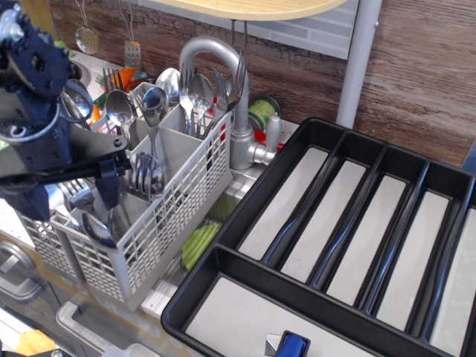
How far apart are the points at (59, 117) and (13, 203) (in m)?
0.088
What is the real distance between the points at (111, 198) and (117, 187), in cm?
1.5
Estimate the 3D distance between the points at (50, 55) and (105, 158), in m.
0.091
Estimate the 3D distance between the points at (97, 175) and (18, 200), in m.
0.056
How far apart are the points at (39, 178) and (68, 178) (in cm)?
1.9
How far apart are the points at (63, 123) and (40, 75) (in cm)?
6.6
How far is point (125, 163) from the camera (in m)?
0.323
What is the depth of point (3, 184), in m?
0.307
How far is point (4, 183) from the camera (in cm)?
30.7
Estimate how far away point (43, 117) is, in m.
0.261
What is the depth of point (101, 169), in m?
0.315
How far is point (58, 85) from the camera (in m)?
0.256
